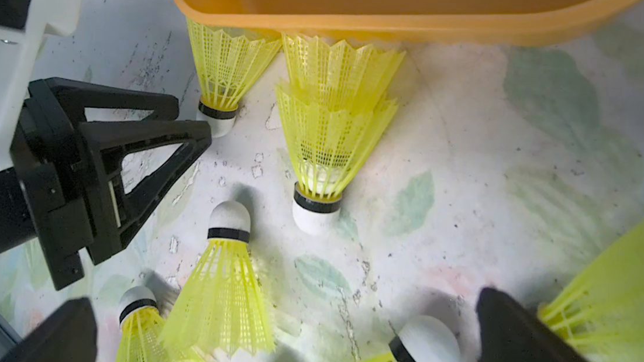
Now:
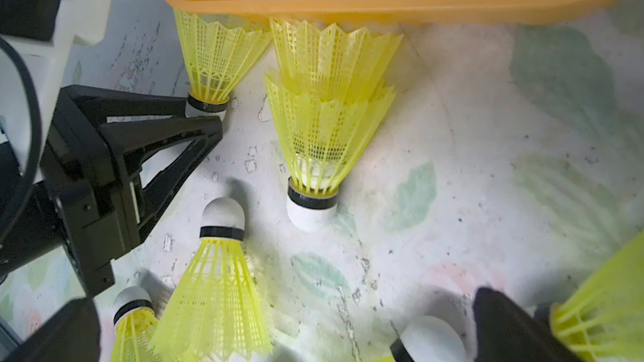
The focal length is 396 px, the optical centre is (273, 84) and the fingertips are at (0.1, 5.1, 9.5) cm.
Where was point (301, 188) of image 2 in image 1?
[307, 192]
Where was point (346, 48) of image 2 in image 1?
[354, 63]
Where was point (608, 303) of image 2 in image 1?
[589, 302]
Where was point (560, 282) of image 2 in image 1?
[547, 284]
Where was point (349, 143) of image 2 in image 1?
[354, 151]
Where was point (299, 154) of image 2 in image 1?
[306, 160]
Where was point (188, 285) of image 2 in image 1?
[195, 285]
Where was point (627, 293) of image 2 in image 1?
[606, 293]
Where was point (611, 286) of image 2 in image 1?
[592, 287]
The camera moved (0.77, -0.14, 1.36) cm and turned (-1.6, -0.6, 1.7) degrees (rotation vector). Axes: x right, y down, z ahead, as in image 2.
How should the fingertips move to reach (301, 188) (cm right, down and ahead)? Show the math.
Match in image 1: (307, 192)
Lens distortion: small, but non-square pixels can throw off triangulation
Estimated depth ≈ 19.7 cm
Right of the camera ≈ 1.4 cm
Down from the camera ≈ 4.8 cm
From the fingertips = (right, down, depth) - fingertips = (1.4, 4.8, 19.7) - (0.1, 5.1, 9.5) = (1.3, -0.3, 10.2) cm
Would the fingertips close on that exact spot? no
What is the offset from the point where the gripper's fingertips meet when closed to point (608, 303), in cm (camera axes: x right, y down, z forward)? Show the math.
Match in image 1: (589, 302)
Lens distortion: small
Corrected for the turn = (589, 302) rotated by (1.6, 0.6, -1.7) degrees = (597, 280)
Disparity in y = 280 - 303 = -23 px
Pixels from centre = 280 - 84 = 196 px
Depth = (focal length × move down - pixels from centre × move ahead) / disparity = (396 × (-0.14) - 196 × 1.36) / (-23) = (-55.44 - 266.56) / (-23) = -322 / (-23) = 14.0 cm
Right of the camera ≈ 11.9 cm
Down from the camera ≈ 7.2 cm
From the fingertips = (right, down, depth) - fingertips = (11.9, 7.2, 14.0) - (0.1, 5.1, 9.5) = (11.8, 2.1, 4.5) cm
Would the fingertips close on that exact spot? no
